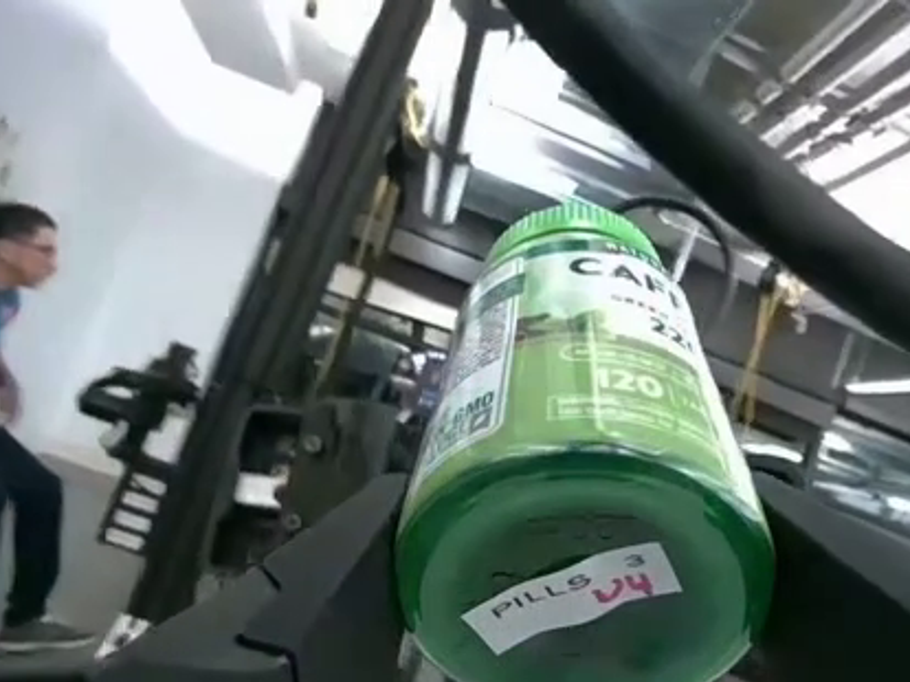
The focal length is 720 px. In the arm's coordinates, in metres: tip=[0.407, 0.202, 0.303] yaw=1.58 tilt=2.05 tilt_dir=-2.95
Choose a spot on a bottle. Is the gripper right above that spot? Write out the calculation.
Bottle: at (583, 542)
Where the gripper would land: (597, 514)
Error right in the picture ≈ -0.002 m
Error up in the picture ≈ -0.022 m
Picture right, in the arm's axes = (cos(yaw), sin(yaw)) = (cos(1.58), sin(1.58)) = (-0.009, 1.000)
Picture up, in the arm's axes = (-sin(yaw), cos(yaw)) = (-1.000, -0.009)
Move = error right · picture right + error up · picture up = -0.002 · (-0.009, 1.000) + (-0.022) · (-1.000, -0.009) = (0.022, -0.002) m
Target = tip + move = (0.407, 0.202) + (0.022, -0.002) = (0.429, 0.200) m
Distance to move = √(0.022² + (-0.002)²) = 0.022 m
Lined up (within 0.02 m)? 0.022 ≥ 0.02, so no
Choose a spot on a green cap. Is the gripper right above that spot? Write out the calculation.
Green cap: at (574, 216)
Where the gripper would land: (597, 514)
Error right in the picture ≈ -0.021 m
Error up in the picture ≈ 0.024 m
Picture right, in the arm's axes = (cos(yaw), sin(yaw)) = (cos(1.58), sin(1.58)) = (-0.009, 1.000)
Picture up, in the arm's axes = (-sin(yaw), cos(yaw)) = (-1.000, -0.009)
Move = error right · picture right + error up · picture up = -0.021 · (-0.009, 1.000) + 0.024 · (-1.000, -0.009) = (-0.024, -0.021) m
Target = tip + move = (0.407, 0.202) + (-0.024, -0.021) = (0.383, 0.181) m
Distance to move = √((-0.024)² + (-0.021)²) = 0.032 m
Lined up (within 0.02 m)? 0.032 ≥ 0.02, so no
